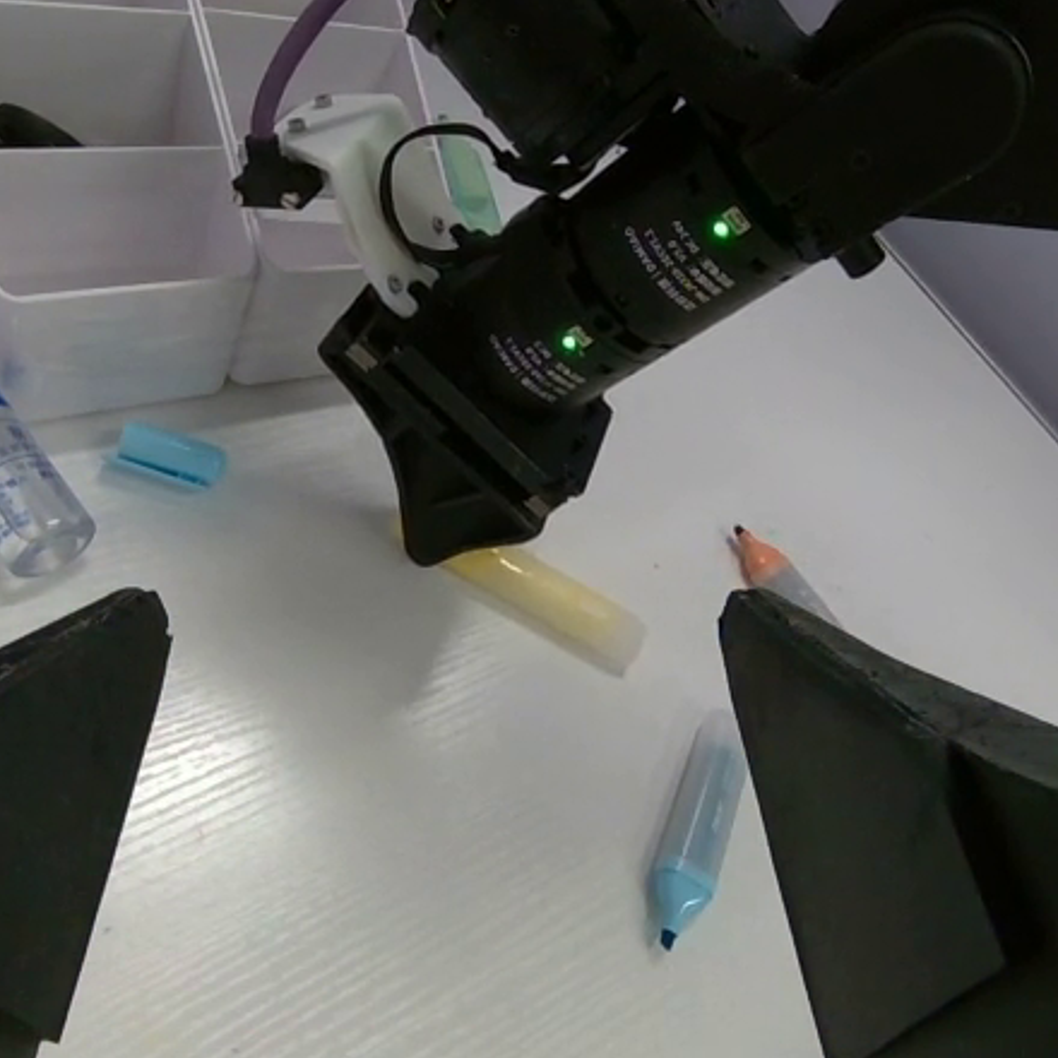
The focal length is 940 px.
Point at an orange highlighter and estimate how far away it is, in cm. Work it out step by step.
Pixel: (768, 568)
Endpoints: (734, 549), (827, 604)
Size in the image = sqrt((827 - 734)^2 + (604 - 549)^2) = 108 px
Physical size: about 5.1 cm
Distance = focal length * physical size / size in the image = 940 * 5.1 / 108 = 44.4 cm
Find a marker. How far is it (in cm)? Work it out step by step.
Pixel: (688, 864)
Endpoints: (668, 822), (726, 840)
Size in the image = sqrt((726 - 668)^2 + (840 - 822)^2) = 61 px
Physical size: about 2.3 cm
Distance = focal length * physical size / size in the image = 940 * 2.3 / 61 = 35.4 cm
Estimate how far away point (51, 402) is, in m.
0.354
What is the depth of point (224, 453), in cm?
36.6
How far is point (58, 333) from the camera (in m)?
0.325
